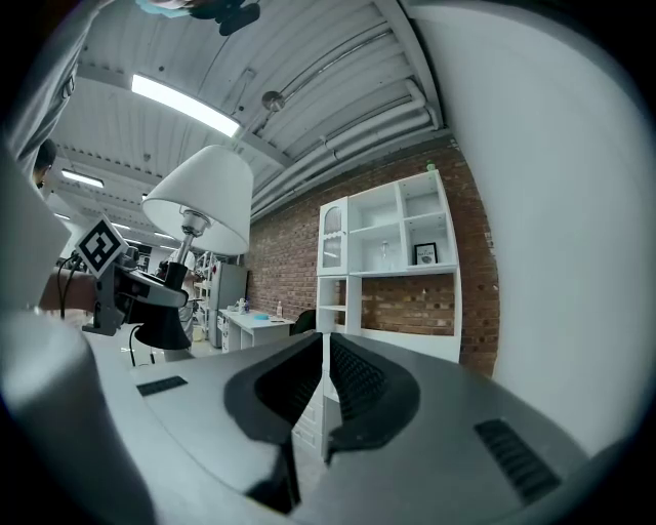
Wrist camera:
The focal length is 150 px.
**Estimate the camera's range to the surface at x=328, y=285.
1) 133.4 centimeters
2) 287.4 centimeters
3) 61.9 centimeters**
1

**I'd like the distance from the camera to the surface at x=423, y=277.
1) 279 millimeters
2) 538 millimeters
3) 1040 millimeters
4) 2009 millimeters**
3

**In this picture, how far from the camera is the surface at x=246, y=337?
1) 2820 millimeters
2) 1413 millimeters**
2

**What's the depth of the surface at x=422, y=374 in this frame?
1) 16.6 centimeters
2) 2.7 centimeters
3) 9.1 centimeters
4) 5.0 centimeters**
4

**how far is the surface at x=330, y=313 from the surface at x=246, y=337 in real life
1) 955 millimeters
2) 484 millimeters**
1

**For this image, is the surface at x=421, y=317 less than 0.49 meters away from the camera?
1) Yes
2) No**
2

